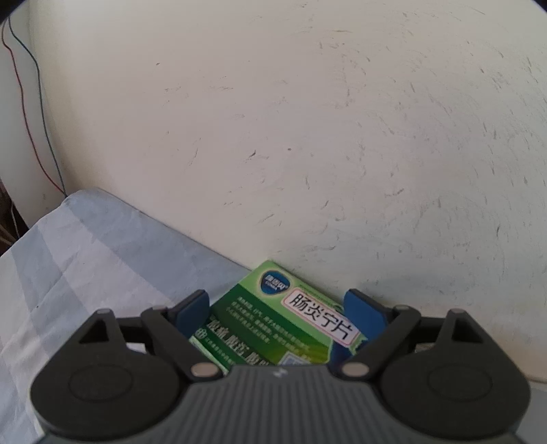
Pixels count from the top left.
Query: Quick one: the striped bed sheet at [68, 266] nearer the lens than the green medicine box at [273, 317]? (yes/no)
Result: no
